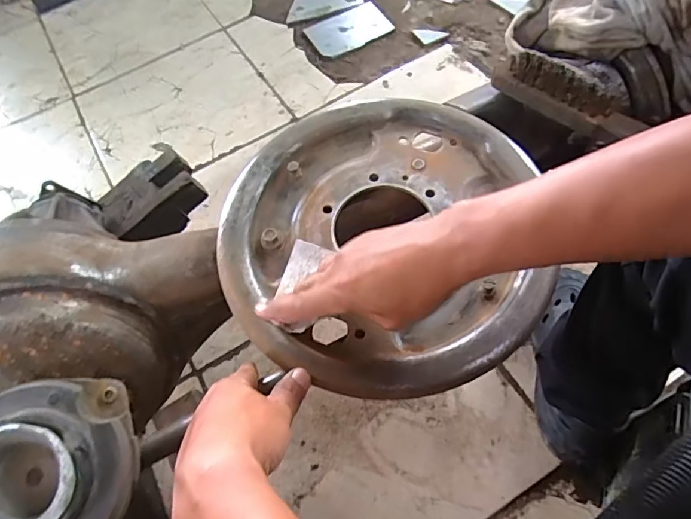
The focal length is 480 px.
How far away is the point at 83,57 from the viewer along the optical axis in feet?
3.619

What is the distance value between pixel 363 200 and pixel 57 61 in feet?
3.273

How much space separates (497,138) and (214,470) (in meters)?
0.376

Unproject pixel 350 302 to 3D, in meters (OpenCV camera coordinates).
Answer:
(0.004, 0.030, 0.329)

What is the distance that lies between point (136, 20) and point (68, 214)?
81.4cm

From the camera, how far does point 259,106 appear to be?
1014 mm

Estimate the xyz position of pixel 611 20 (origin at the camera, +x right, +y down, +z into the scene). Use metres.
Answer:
(0.253, -0.227, 0.452)

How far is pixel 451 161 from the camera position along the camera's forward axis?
1.511 feet

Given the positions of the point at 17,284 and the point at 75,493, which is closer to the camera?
the point at 75,493

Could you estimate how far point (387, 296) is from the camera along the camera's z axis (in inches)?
12.74

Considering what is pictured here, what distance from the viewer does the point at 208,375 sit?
0.741 m

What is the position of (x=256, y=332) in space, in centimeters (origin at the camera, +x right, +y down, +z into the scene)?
(-7.4, 6.0, 39.3)

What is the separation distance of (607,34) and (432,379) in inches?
14.91

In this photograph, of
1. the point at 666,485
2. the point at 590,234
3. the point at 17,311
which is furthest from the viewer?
the point at 666,485

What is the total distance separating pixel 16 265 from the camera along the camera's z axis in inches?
14.76

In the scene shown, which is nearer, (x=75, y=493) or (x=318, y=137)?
(x=75, y=493)

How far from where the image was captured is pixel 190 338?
0.480 meters

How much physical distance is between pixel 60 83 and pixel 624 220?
1190 millimetres

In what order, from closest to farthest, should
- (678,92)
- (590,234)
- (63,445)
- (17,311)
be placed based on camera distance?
(590,234) < (63,445) < (17,311) < (678,92)

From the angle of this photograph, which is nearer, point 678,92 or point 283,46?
point 678,92

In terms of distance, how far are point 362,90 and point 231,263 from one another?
70.3 centimetres

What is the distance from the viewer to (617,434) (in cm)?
56.5

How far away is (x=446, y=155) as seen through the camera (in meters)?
0.466
